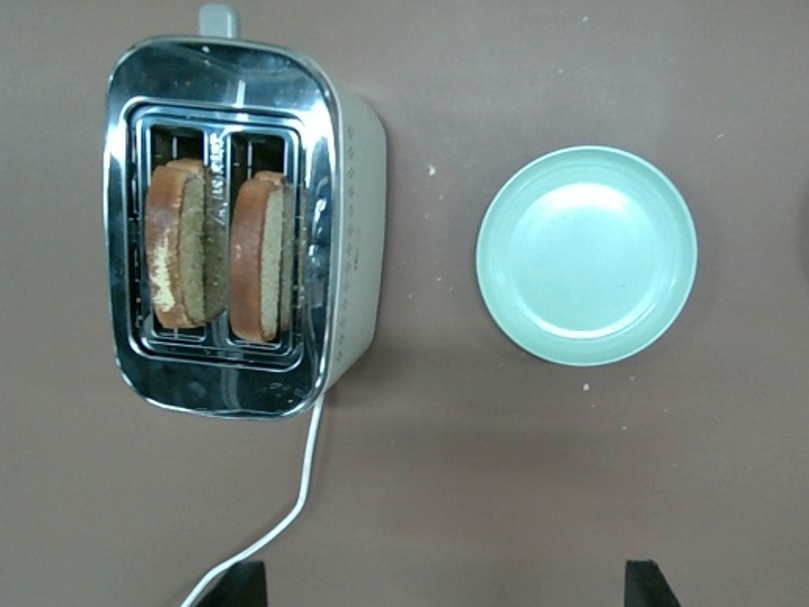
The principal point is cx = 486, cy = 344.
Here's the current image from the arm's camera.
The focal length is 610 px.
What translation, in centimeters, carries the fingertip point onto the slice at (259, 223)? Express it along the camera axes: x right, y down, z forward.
(-12.4, -13.3, 19.3)
